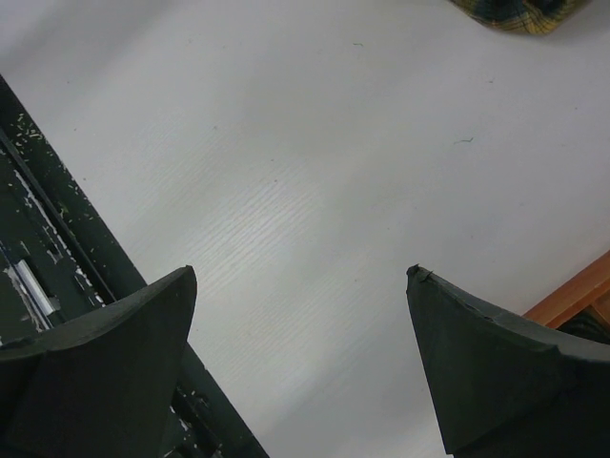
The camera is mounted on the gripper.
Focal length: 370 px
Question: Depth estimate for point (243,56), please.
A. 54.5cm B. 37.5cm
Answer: B

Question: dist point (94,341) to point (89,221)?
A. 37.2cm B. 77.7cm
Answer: A

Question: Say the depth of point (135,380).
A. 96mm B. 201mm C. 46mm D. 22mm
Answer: A

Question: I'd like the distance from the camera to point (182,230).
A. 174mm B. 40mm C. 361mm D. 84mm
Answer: C

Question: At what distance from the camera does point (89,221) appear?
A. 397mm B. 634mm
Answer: A

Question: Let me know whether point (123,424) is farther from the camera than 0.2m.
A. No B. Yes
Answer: A

